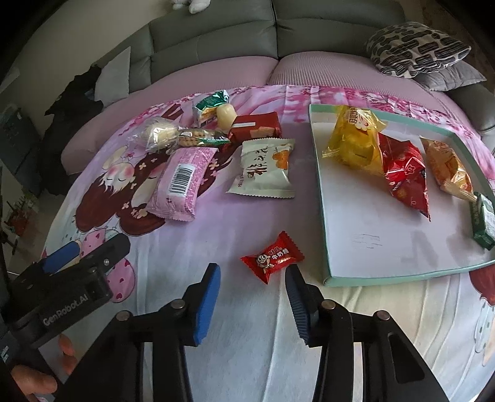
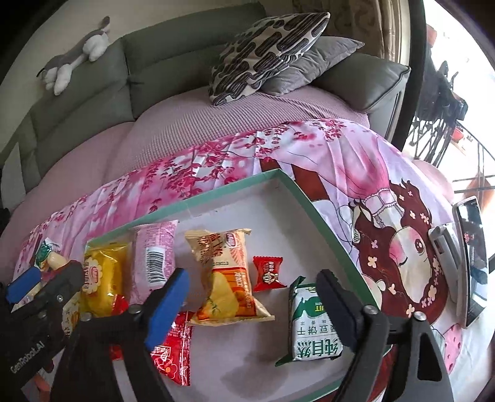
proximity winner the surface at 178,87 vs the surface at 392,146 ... the surface at 392,146
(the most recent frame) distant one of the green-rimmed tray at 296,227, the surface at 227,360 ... the green-rimmed tray at 296,227
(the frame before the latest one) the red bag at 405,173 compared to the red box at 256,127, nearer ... the red bag
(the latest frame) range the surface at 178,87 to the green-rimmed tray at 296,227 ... 0.841 m
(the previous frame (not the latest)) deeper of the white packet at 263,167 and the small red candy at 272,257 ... the white packet
